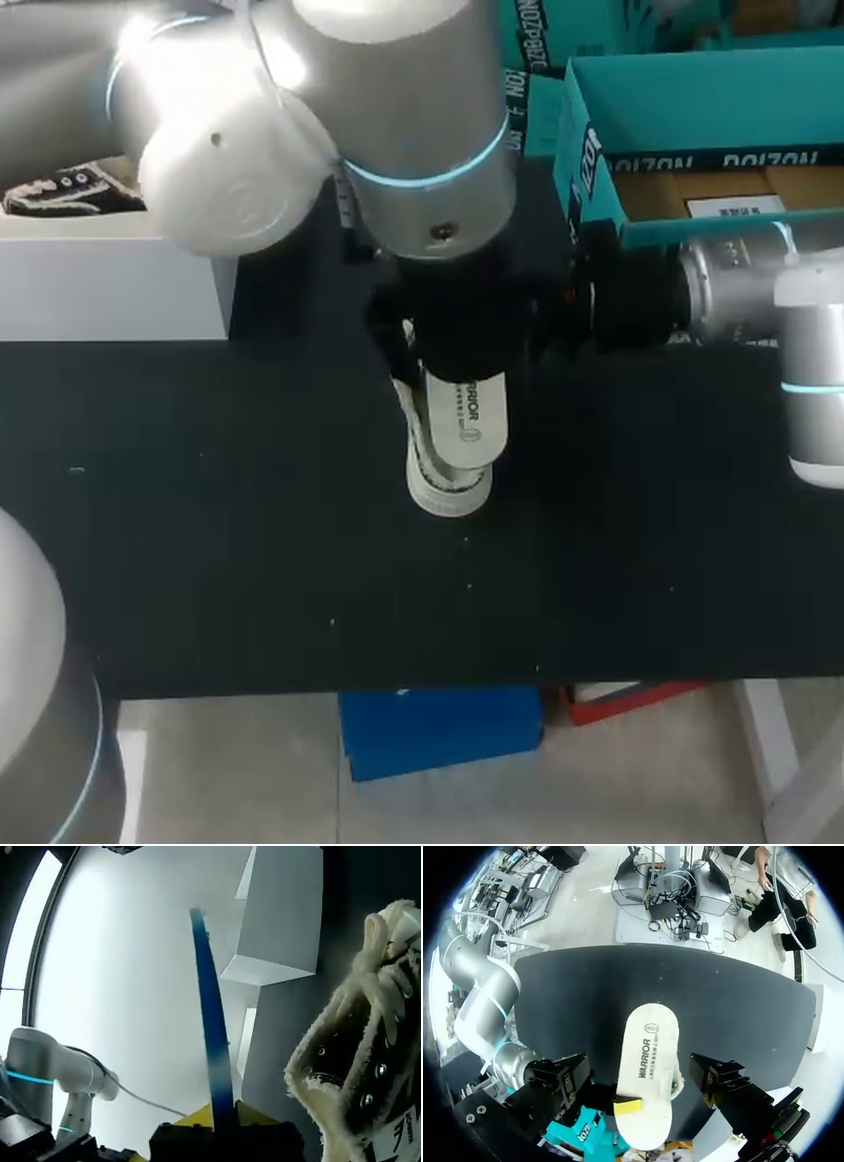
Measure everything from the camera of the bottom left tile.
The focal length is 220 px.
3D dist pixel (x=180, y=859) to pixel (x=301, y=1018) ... 175 centimeters.
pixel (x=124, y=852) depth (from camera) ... 113 centimeters.
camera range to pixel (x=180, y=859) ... 154 centimeters.
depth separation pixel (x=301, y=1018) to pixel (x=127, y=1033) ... 124 centimeters.
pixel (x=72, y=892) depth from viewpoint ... 156 centimeters.
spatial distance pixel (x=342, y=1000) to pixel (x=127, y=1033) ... 166 centimeters.
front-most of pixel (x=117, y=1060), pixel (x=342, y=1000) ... Pixel (x=342, y=1000).
